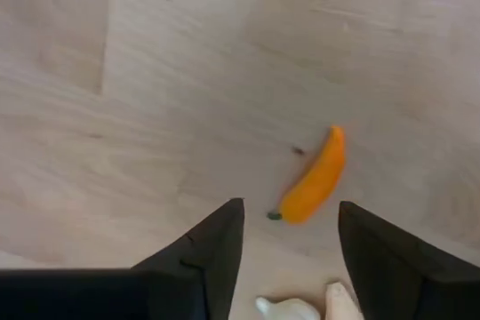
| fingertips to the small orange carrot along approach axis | 2.2 cm |
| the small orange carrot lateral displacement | right 1.1 cm |
